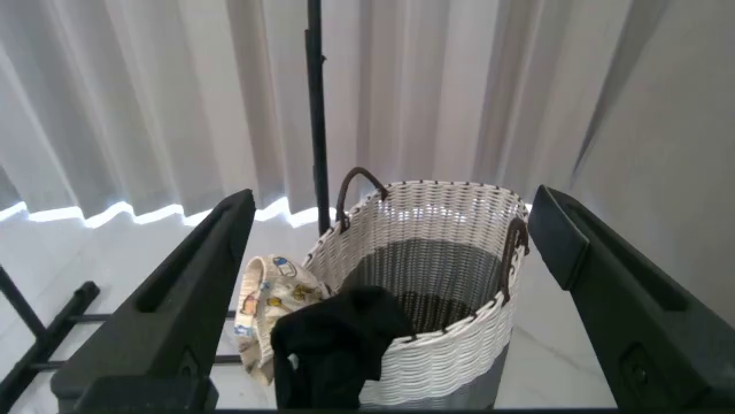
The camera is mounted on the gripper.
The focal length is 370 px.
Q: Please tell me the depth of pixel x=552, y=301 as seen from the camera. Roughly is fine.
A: Roughly 112 cm from the viewpoint.
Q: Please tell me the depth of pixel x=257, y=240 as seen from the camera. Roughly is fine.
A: Roughly 128 cm from the viewpoint.
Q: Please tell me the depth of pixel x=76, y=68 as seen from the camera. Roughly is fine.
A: Roughly 109 cm from the viewpoint.
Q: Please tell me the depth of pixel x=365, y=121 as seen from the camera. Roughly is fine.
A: Roughly 121 cm from the viewpoint.
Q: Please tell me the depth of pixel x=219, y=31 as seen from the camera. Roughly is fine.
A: Roughly 104 cm from the viewpoint.
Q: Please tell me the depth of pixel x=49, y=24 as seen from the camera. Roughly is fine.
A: Roughly 102 cm from the viewpoint.
